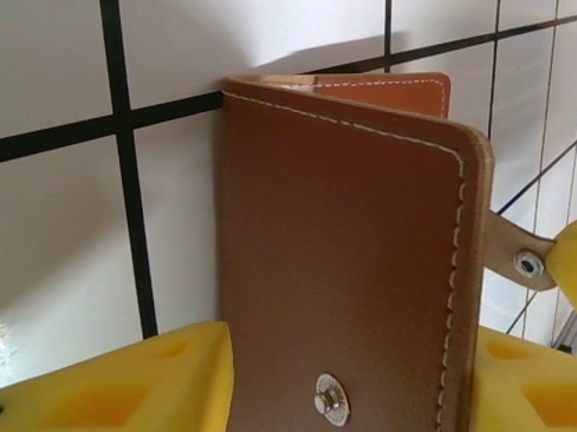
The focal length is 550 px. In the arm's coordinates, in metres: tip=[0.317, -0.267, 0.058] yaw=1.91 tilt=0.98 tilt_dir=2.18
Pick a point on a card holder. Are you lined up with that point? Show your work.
Card holder: pixel (346, 229)
Going straight down, the gripper lands at: (337, 348)
Error right in the picture ≈ 0.001 m
Error up in the picture ≈ 0.021 m
Picture right, in the arm's axes = (cos(yaw), sin(yaw)) = (cos(1.91), sin(1.91)) = (-0.333, 0.943)
Picture up, in the arm's axes = (-sin(yaw), cos(yaw)) = (-0.943, -0.333)
Move = error right * picture right + error up * picture up = 0.001 * (-0.333, 0.943) + 0.021 * (-0.943, -0.333) = (-0.020, -0.006) m
Target = tip + move = (0.317, -0.267) + (-0.020, -0.006) = (0.297, -0.273) m
Length of the move = sqrt((-0.020)^2 + (-0.006)^2) = 0.021 m
Lined up (within 0.02 m)? 0.021 >= 0.02, so no
